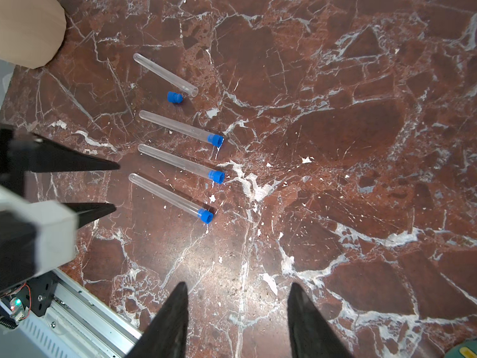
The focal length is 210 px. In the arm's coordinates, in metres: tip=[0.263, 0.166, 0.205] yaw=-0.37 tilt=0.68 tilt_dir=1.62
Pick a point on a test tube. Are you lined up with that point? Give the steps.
Test tube: pixel (187, 205)
Going straight down, the gripper lands at: (284, 234)
Offset right in the image: about -0.146 m
Offset up in the image: about 0.033 m
Image right, in the arm's axes = (cos(yaw), sin(yaw)) = (cos(-0.37), sin(-0.37)) = (0.932, -0.362)
Image up, in the arm's axes = (-sin(yaw), cos(yaw)) = (0.362, 0.932)
Move = offset right * image right + offset up * image up = -0.146 * (0.932, -0.362) + 0.033 * (0.362, 0.932) = (-0.124, 0.084) m
Goal = tip + move = (0.263, 0.166) + (-0.124, 0.084) = (0.139, 0.250) m
Distance to move = sqrt((-0.124)^2 + 0.084^2) = 0.150 m
Lined up (within 0.02 m)? 0.150 >= 0.02, so no
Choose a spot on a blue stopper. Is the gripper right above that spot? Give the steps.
Blue stopper: pixel (204, 213)
Going straight down, the gripper lands at: (284, 234)
Offset right in the image: about -0.112 m
Offset up in the image: about 0.023 m
Image right, in the arm's axes = (cos(yaw), sin(yaw)) = (cos(-0.37), sin(-0.37)) = (0.932, -0.362)
Image up, in the arm's axes = (-sin(yaw), cos(yaw)) = (0.362, 0.932)
Move = offset right * image right + offset up * image up = -0.112 * (0.932, -0.362) + 0.023 * (0.362, 0.932) = (-0.096, 0.062) m
Goal = tip + move = (0.263, 0.166) + (-0.096, 0.062) = (0.167, 0.228) m
Distance to move = sqrt((-0.096)^2 + 0.062^2) = 0.114 m
Lined up (within 0.02 m)? 0.114 >= 0.02, so no
